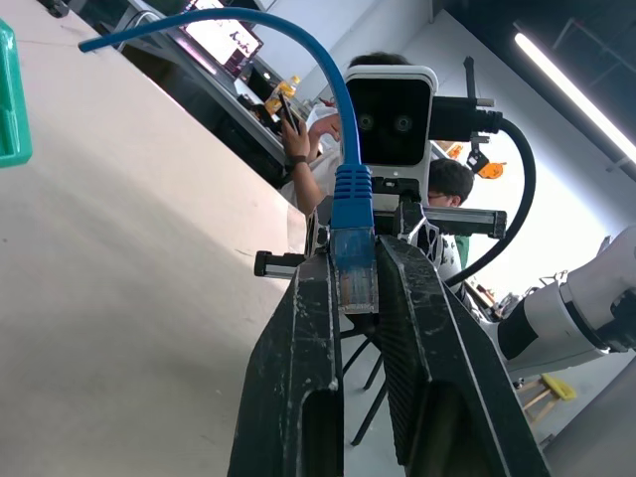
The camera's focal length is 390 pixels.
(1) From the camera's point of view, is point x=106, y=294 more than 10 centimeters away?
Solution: Yes.
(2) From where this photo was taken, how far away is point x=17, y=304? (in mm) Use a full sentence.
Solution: Looking through the camera, point x=17, y=304 is about 178 millimeters away.
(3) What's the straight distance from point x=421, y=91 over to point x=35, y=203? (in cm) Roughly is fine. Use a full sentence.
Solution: The segment joining point x=421, y=91 and point x=35, y=203 has a length of 23 centimeters.
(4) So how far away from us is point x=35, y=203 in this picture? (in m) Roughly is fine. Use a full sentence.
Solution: Point x=35, y=203 is at a depth of 0.23 meters.
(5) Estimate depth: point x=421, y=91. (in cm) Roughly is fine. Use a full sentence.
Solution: From where the picture was taken, point x=421, y=91 is about 18 centimeters away.
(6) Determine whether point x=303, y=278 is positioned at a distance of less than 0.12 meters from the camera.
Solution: Yes.
